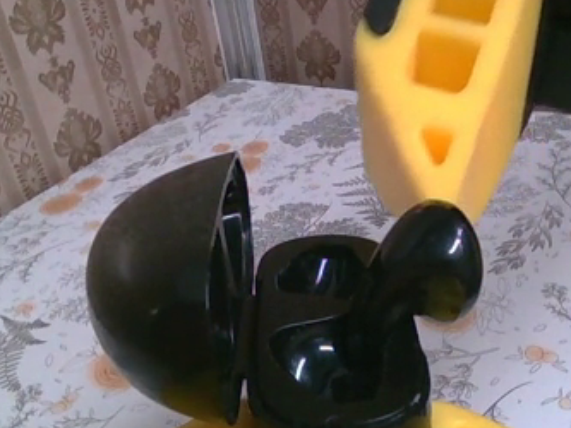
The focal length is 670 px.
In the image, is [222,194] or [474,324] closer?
[222,194]

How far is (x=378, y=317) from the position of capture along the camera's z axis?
0.078 metres

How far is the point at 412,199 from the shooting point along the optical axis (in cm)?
10.1

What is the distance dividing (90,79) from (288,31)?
0.282m

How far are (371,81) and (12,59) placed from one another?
2.104ft

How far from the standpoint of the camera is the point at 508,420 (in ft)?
1.213

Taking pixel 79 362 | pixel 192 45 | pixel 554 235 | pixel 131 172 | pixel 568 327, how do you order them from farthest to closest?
pixel 192 45 > pixel 131 172 > pixel 554 235 > pixel 79 362 > pixel 568 327

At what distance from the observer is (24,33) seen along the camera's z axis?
2.211 ft

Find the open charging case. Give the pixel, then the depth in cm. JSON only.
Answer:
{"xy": [331, 422], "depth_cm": 6.5}

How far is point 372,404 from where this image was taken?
67 millimetres

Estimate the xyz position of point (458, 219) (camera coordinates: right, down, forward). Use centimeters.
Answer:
(2.0, 0.1, 7.6)

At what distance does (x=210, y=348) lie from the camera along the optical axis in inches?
2.48

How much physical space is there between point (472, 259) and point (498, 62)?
1.59 inches

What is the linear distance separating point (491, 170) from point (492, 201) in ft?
1.534

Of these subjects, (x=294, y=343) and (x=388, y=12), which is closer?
(x=294, y=343)

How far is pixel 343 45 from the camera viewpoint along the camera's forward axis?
33.91 inches

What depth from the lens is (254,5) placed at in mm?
904

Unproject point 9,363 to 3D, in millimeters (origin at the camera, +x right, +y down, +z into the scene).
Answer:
(-191, 104, 477)
